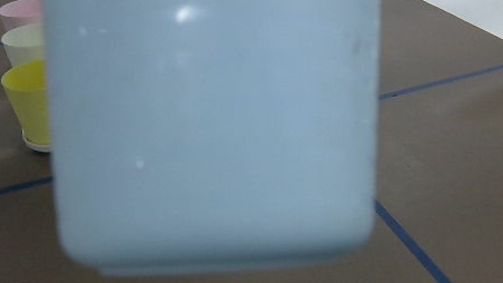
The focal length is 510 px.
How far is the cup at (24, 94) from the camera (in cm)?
57.8
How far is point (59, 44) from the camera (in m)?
0.101
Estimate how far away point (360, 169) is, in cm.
11.0
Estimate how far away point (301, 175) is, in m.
0.100
